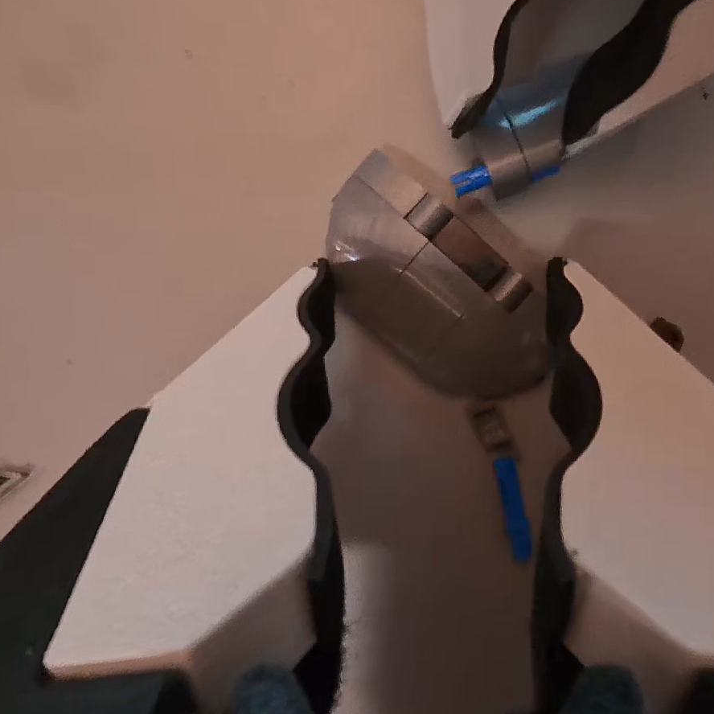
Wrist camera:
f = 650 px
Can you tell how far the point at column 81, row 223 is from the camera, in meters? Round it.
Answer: 0.16m
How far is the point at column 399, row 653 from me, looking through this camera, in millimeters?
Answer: 160mm
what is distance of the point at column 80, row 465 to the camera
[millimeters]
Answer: 89mm
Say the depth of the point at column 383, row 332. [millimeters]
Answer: 150mm
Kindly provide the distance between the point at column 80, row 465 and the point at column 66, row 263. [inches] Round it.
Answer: 4in
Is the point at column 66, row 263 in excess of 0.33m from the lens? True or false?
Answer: False
